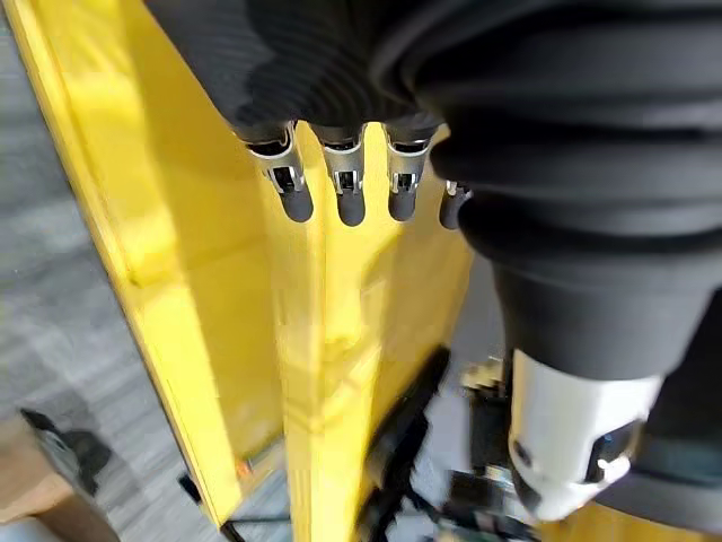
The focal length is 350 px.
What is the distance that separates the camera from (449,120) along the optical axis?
6.1cm

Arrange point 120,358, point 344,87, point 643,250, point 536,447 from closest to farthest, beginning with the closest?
point 643,250 < point 344,87 < point 536,447 < point 120,358

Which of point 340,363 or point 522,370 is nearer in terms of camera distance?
point 522,370

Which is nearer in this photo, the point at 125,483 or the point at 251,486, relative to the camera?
the point at 125,483

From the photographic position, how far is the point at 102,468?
0.805 meters

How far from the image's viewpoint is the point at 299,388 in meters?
0.338

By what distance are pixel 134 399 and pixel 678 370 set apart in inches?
37.45

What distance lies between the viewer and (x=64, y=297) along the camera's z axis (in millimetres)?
619

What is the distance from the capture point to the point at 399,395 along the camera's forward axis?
58.0 centimetres

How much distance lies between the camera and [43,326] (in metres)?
0.610

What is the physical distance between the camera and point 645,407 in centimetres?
8.2

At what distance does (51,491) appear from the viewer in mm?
547

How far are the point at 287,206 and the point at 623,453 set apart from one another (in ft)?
0.463

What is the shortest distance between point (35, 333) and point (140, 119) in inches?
17.65

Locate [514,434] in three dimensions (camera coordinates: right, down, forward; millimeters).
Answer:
(43, 42, 105)

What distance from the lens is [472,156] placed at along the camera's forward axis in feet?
0.194

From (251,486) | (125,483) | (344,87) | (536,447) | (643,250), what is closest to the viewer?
(643,250)

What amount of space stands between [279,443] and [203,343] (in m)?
0.506

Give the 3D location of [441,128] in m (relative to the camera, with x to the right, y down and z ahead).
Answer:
(0.049, -0.111, 0.241)

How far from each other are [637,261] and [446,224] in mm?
115

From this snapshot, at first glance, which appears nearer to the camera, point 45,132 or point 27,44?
point 27,44

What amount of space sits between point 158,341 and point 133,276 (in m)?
0.128

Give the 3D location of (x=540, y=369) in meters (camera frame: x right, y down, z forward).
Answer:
(0.040, 0.018, 0.082)
